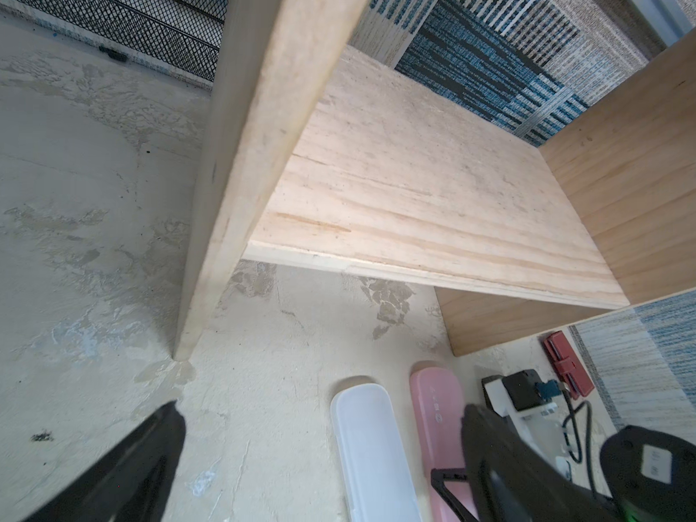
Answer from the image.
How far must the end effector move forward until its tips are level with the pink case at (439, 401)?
About 19.7 cm

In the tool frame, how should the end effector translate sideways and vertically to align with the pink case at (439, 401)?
15.0 cm right, 24.7 cm down

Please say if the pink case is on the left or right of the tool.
Right

